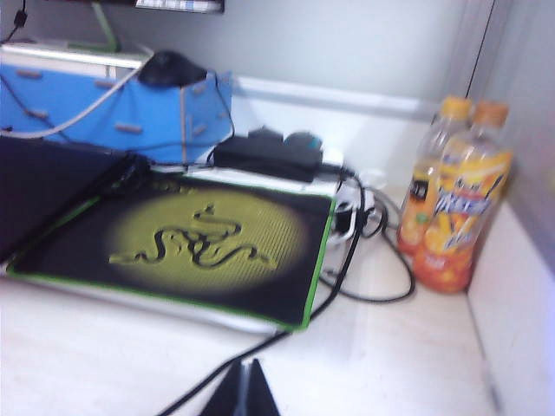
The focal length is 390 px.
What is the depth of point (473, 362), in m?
0.38
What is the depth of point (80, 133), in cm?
60.0
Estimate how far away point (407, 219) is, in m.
0.52
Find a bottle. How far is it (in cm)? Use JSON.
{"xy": [474, 165], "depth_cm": 39.3}
